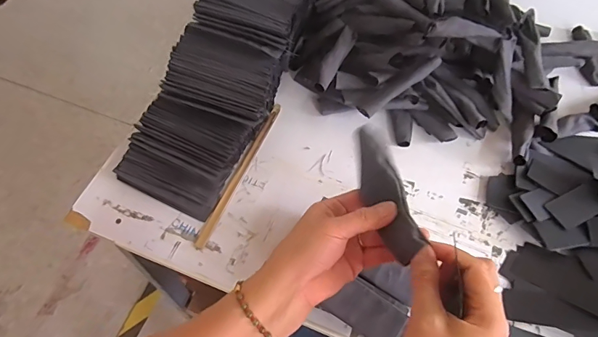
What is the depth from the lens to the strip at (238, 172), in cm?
62.7
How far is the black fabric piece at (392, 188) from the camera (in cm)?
37.9
